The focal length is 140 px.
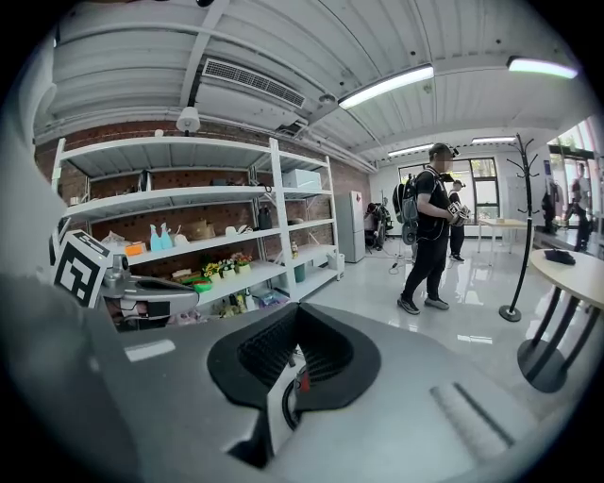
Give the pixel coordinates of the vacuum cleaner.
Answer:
(303, 381)

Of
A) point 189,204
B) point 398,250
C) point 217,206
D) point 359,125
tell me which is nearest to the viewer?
point 189,204

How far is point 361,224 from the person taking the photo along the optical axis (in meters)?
2.982

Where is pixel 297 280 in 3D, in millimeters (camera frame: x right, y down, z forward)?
(-69, 594, 1962)

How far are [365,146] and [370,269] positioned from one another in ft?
10.353

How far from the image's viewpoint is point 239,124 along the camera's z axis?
4.966ft

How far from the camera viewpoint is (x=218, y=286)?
1116 mm

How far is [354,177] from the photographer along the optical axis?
13.469ft

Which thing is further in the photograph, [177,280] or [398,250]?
[398,250]

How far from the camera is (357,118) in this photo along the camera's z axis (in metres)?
2.122

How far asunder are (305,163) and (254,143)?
0.842m

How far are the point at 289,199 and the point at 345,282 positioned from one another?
1.612 m

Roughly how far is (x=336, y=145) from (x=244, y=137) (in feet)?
6.039

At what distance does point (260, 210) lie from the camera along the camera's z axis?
1.345 metres

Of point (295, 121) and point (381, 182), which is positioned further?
point (381, 182)

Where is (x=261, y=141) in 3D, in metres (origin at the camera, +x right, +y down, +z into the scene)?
(-0.632, -1.502, 1.923)

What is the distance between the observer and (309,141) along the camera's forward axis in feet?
7.567

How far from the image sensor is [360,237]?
9.611 ft
